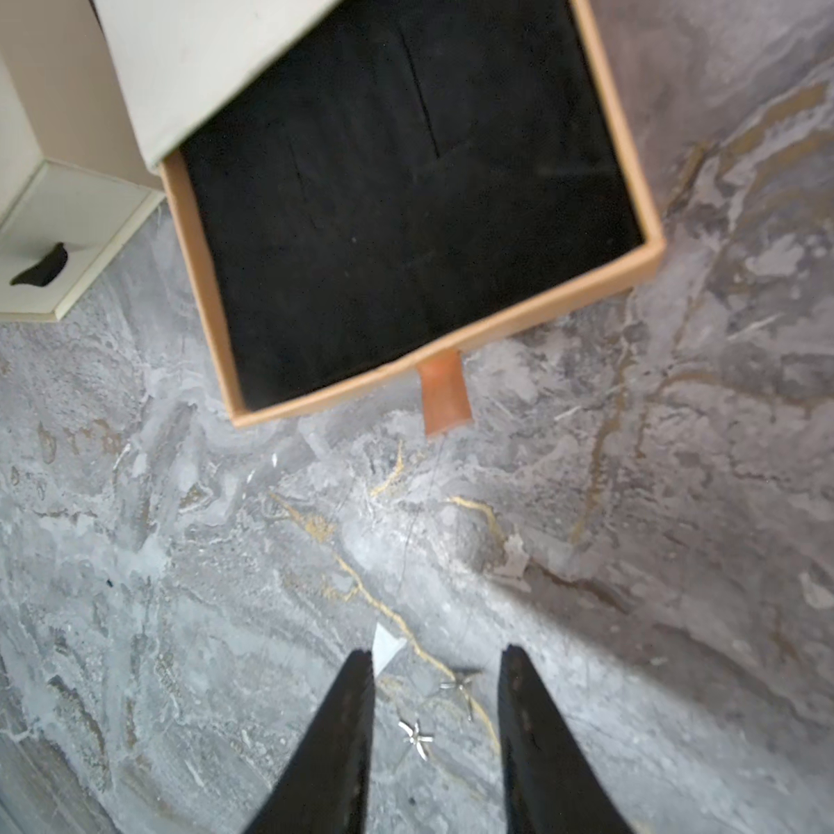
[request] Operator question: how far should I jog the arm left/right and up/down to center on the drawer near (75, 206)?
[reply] Left by 0.109 metres and up by 0.077 metres
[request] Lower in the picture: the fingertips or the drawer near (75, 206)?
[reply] The fingertips
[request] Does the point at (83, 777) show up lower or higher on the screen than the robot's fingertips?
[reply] Lower
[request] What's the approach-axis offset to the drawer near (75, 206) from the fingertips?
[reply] Approximately 0.085 metres
